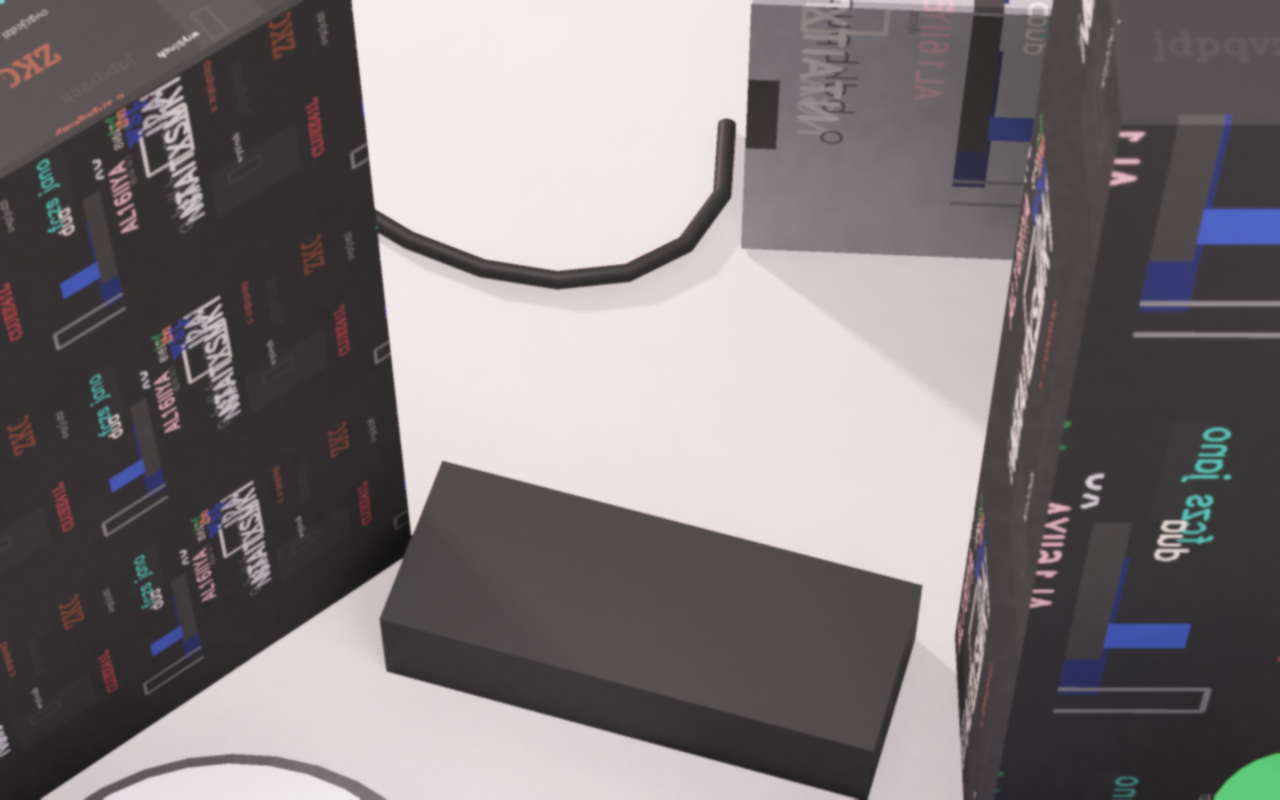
* **the spot at [170, 585] depth value:** 581 millimeters.
* **farther-by the spot at [400, 71] vs the spot at [1219, 316]:** 258 millimeters.
* **depth separation the spot at [1227, 771] to the spot at [804, 101]:** 87 millimeters.
* **camera depth of the block at [652, 629]:** 600 millimeters.
* **the spot at [167, 659] depth (from camera):** 598 millimeters.
* **the spot at [1043, 190] distance from viewpoint:** 481 millimeters.
* **the block at [652, 629] distance from the spot at [1043, 190]:** 148 millimeters.
* **Distance (the spot at [1227, 771], the spot at [804, 101]):** 156 millimeters.
